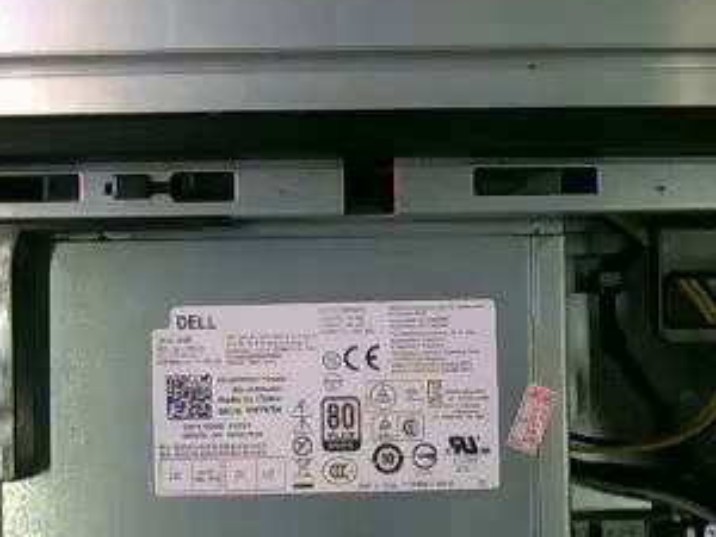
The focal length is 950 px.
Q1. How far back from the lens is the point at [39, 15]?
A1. roughly 0.385 m

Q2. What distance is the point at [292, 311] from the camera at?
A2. roughly 0.213 m

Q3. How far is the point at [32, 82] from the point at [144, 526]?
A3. roughly 0.234 m

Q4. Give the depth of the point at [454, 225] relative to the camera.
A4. roughly 0.215 m

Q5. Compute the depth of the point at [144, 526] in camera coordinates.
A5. roughly 0.206 m

